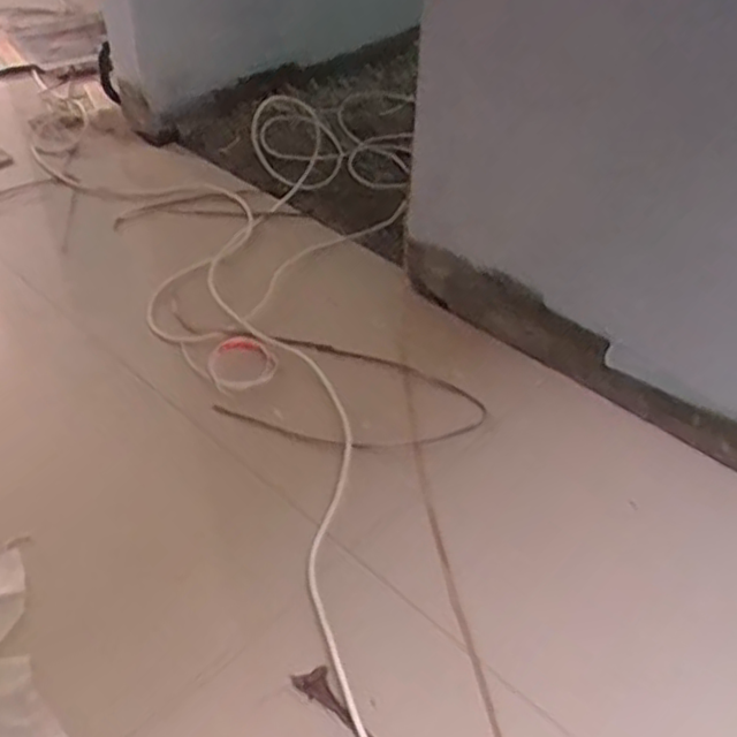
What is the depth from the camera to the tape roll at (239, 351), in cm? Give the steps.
Edges: (207, 364), (276, 364)
True size across the line of sight ≈ 12.9 cm
Size in pixels = 276 − 207 = 69 px
Focal length ≈ 770 px
Distance from the camera = focal length × true size ÷ size in pixels = 770 × 12.9 ÷ 69 = 144.0 cm
